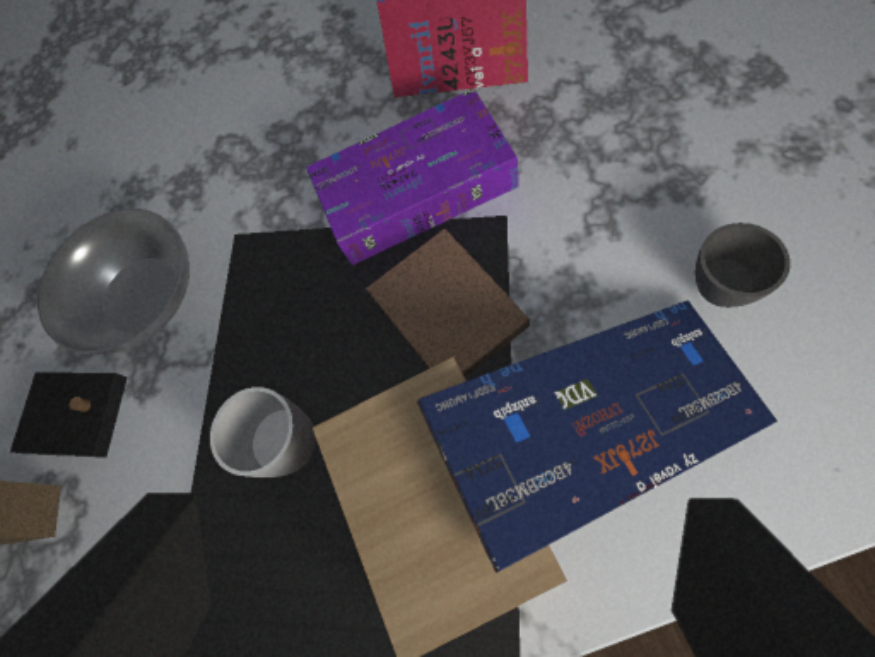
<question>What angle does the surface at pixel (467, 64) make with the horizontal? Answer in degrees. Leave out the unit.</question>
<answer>61</answer>
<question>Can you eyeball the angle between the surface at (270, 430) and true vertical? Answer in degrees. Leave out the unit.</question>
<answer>89</answer>
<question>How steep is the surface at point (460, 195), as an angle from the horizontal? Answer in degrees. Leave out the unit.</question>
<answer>89</answer>
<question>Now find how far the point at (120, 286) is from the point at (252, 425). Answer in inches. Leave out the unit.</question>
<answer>7</answer>
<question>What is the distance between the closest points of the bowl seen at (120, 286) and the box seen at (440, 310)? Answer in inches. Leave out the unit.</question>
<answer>5</answer>
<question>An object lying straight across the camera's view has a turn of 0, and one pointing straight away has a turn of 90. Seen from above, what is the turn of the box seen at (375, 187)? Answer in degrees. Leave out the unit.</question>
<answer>24</answer>
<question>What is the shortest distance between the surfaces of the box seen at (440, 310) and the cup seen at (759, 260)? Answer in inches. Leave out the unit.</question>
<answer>4</answer>
